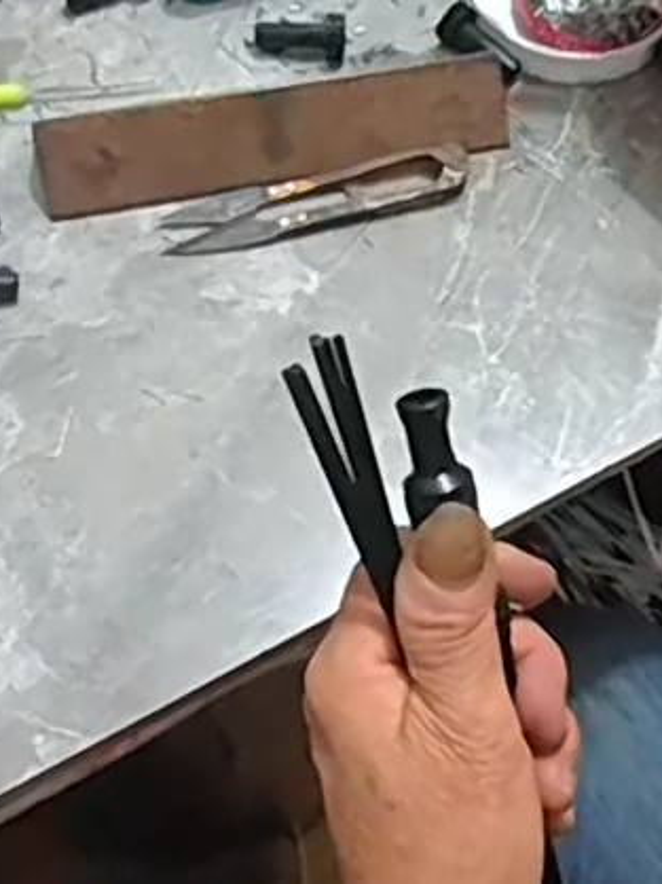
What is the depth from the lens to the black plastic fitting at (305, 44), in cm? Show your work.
Edges: (253, 41), (346, 41)
Real size across the view ~ 3.8 cm
Size in pixels = 346 - 253 = 93 px
Focal length ~ 1180 px
Distance from the camera = focal length * real size / size in pixels = 1180 * 3.8 / 93 = 48.2 cm
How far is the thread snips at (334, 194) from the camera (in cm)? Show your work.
Edges: (160, 227), (469, 155)
Real size across the view ~ 12.1 cm
Size in pixels = sqrt((469 - 160)**2 + (227 - 155)**2) = 317 px
Distance from the camera = focal length * real size / size in pixels = 1180 * 12.1 / 317 = 45.0 cm
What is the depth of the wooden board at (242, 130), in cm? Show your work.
Edges: (39, 174), (506, 94)
Real size across the view ~ 18.2 cm
Size in pixels = sqrt((506 - 39)**2 + (174 - 94)**2) = 474 px
Distance from the camera = focal length * real size / size in pixels = 1180 * 18.2 / 474 = 45.3 cm
